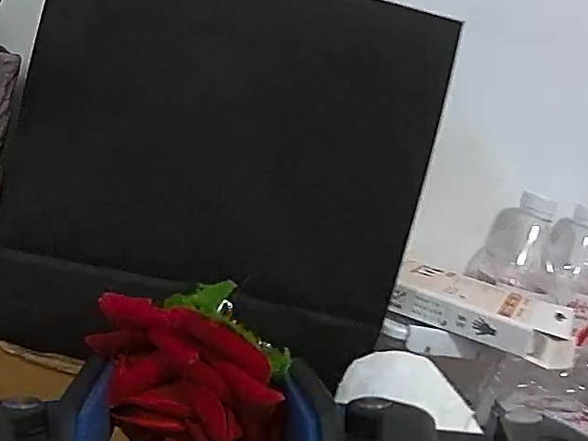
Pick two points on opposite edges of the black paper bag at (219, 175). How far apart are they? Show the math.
Actual size ≈ 24.8 cm
Opposite edges: (15, 126), (412, 222)
Size in pixels = √((412 - 15)² + (222 - 126)²) = 408 px
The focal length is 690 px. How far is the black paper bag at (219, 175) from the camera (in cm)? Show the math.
Distance = focal length · actual size / size in pixels = 690 · 24.8 / 408 = 41.9 cm
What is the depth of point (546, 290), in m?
0.535
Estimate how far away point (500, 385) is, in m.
0.528
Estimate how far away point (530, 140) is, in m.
0.540
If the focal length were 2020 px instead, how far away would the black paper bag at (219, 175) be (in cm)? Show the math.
Distance = focal length · actual size / size in pixels = 2020 · 24.8 / 408 = 122.8 cm
